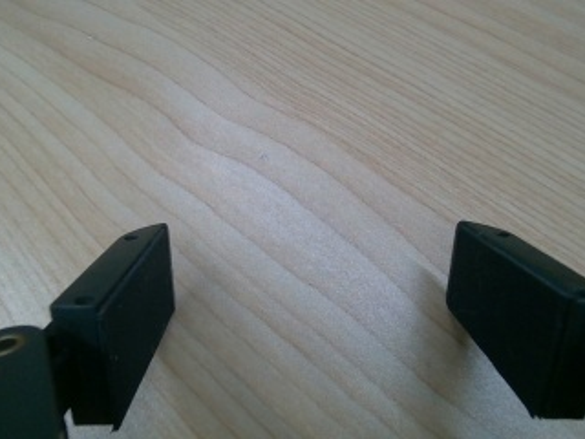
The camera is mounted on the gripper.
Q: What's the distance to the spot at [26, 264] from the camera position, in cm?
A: 11 centimeters
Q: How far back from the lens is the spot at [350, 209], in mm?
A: 119 millimeters
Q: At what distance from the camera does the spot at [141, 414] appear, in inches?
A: 4 inches
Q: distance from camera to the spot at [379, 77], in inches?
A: 6 inches
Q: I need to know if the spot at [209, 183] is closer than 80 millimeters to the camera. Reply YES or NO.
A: NO
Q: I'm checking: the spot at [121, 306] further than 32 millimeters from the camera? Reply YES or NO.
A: YES
